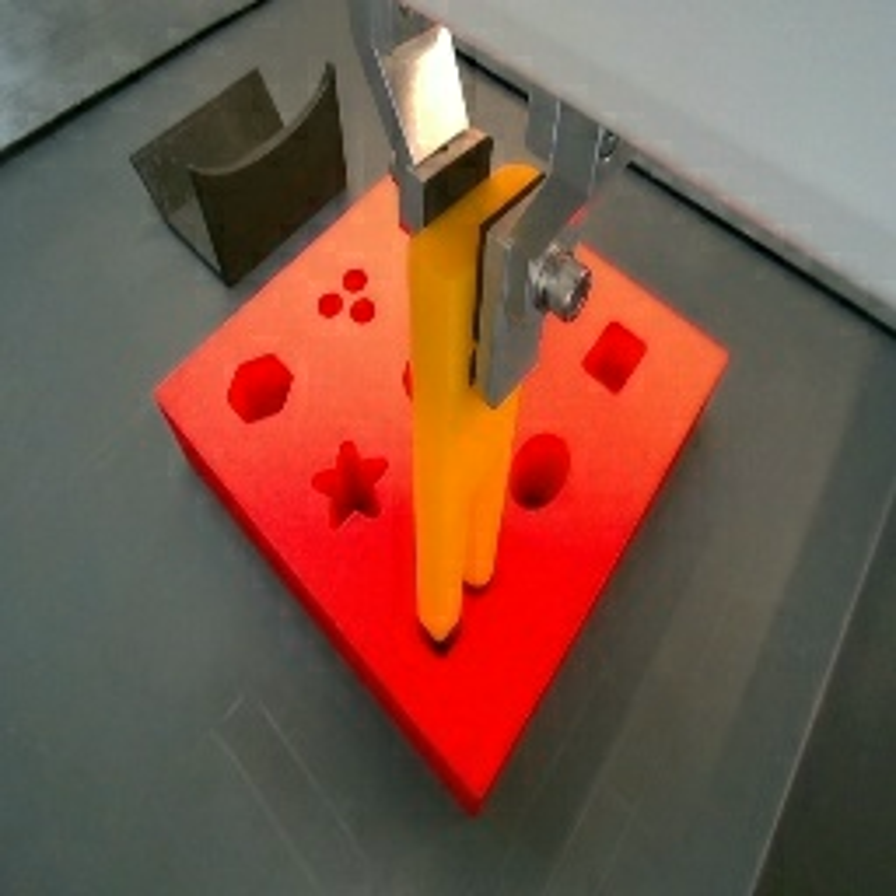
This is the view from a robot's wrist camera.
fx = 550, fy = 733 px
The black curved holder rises 66 mm from the table.
